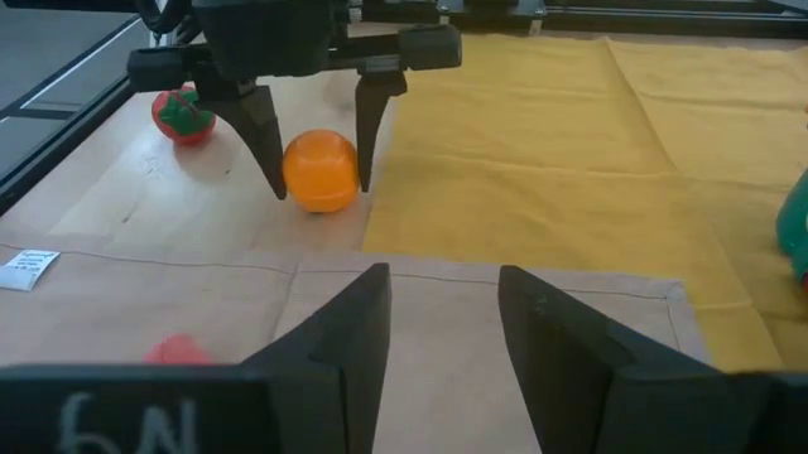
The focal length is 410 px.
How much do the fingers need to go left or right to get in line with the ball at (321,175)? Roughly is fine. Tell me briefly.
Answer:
Roughly 61 millimetres to the left for the ball at (321,175).
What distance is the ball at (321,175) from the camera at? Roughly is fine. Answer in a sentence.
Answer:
The ball at (321,175) sits about 254 millimetres away.
